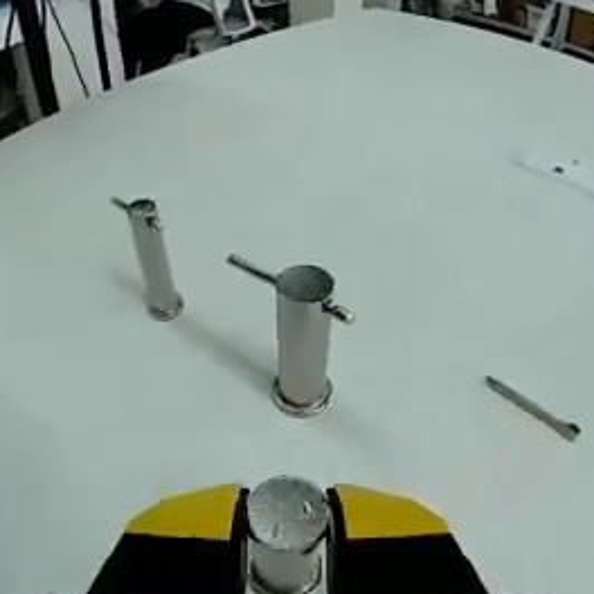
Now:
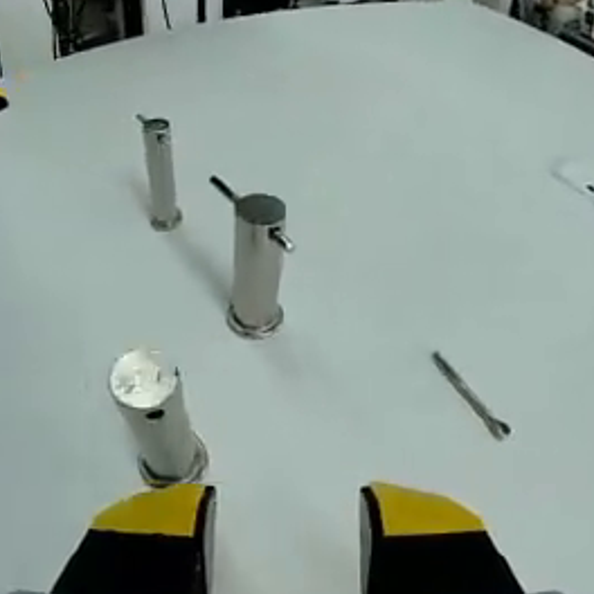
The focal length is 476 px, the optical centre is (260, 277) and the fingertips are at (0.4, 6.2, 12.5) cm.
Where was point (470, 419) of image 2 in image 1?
[538, 430]
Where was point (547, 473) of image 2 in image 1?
out of view
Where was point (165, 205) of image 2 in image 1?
[163, 292]
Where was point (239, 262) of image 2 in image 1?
[284, 341]
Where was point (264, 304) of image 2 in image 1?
[314, 380]
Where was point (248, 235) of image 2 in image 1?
[294, 313]
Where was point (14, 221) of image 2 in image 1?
out of view
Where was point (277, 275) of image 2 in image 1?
[326, 348]
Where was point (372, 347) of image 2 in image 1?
[425, 389]
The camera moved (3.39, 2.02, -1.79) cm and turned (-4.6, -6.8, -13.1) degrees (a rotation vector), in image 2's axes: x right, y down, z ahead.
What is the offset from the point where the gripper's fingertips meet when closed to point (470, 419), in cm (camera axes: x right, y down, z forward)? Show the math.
Match in image 1: (538, 430)
Lens distortion: too large to triangulate
Estimated depth ~ 18.6 cm
Right of the camera ~ 9.1 cm
Down from the camera ~ 6.2 cm
Offset = (right, down, depth) - fingertips = (9.1, 6.2, 18.6) - (0.4, 6.2, 12.5) = (8.7, 0.0, 6.1) cm
If I closed now, would that point be between the fingertips? no
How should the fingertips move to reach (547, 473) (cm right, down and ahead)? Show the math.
Match in image 1: out of view, so can't triangulate
Estimated depth ~ 16.6 cm
Right of the camera ~ 12.4 cm
Down from the camera ~ 8.5 cm
Offset = (right, down, depth) - fingertips = (12.4, 8.5, 16.6) - (0.4, 6.2, 12.5) = (12.0, 2.3, 4.1) cm
If I closed now, would that point be between the fingertips? no
